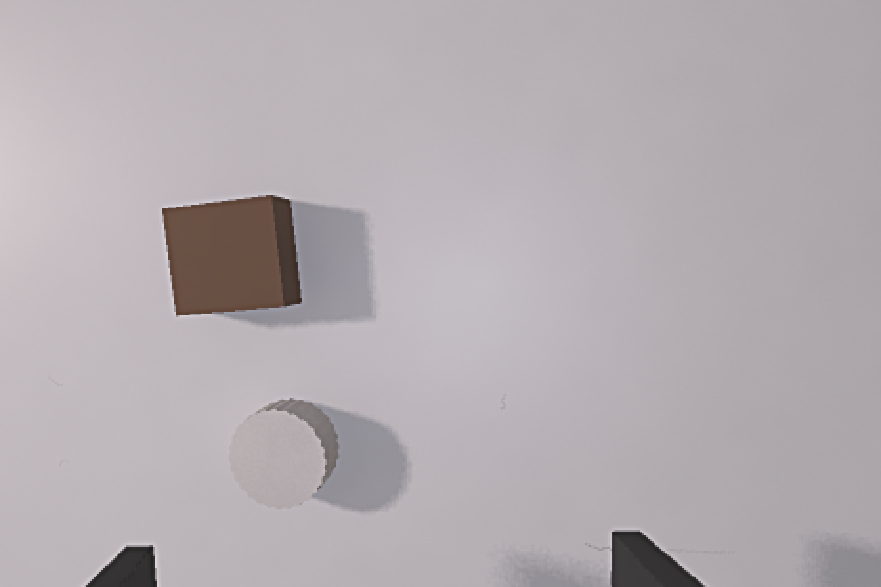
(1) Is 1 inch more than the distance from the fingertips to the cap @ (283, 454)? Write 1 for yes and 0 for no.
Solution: 0
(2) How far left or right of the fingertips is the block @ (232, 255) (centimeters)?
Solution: 4.3 centimeters left
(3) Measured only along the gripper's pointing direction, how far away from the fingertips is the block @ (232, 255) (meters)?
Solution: 0.041 meters
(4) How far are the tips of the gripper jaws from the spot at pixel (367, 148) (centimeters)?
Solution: 11.6 centimeters
